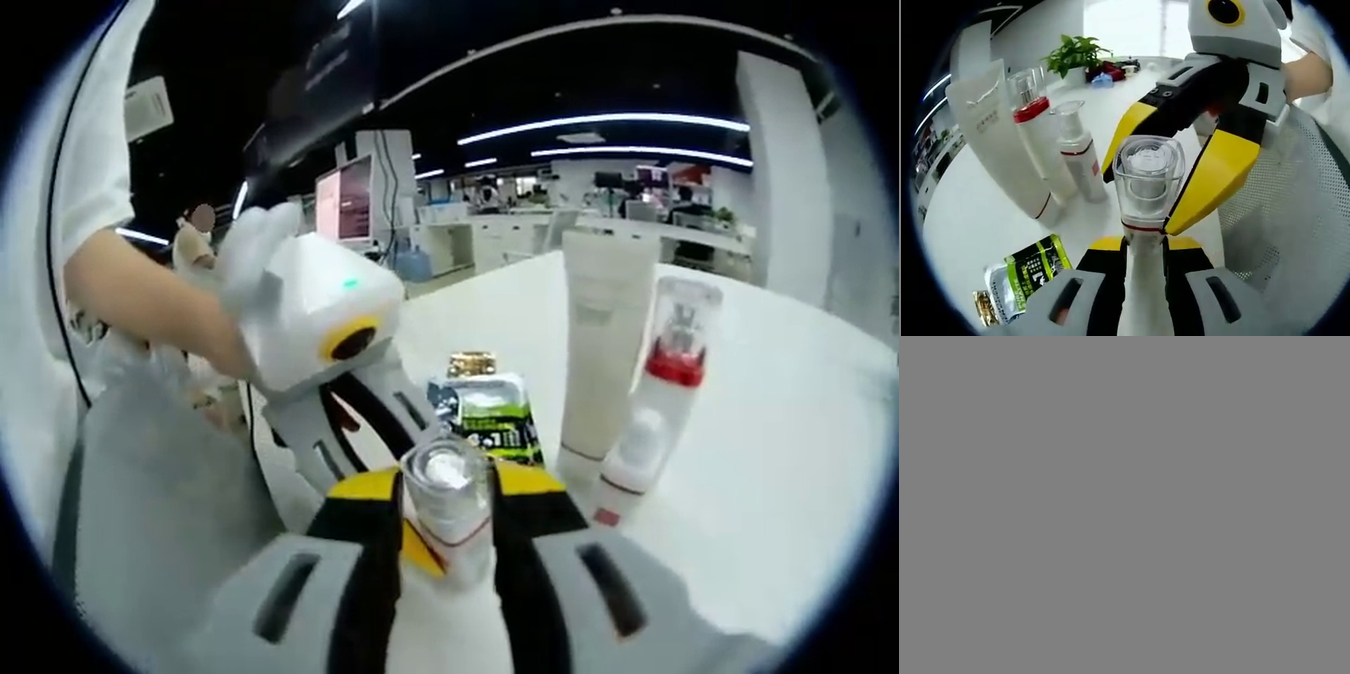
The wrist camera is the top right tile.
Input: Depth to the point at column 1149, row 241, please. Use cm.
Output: Looks like 9.4 centimetres.
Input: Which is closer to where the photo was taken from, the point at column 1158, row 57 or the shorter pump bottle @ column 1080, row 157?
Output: It looks like the shorter pump bottle @ column 1080, row 157 is nearer.
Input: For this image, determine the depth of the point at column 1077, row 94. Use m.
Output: It's roughly 0.578 metres from the lens.
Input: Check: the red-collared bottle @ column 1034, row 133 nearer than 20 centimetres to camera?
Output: Yes
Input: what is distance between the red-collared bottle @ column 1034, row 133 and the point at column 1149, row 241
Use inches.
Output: 5.3 inches
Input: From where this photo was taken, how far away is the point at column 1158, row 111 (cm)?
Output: I'd estimate 7.9 centimetres.
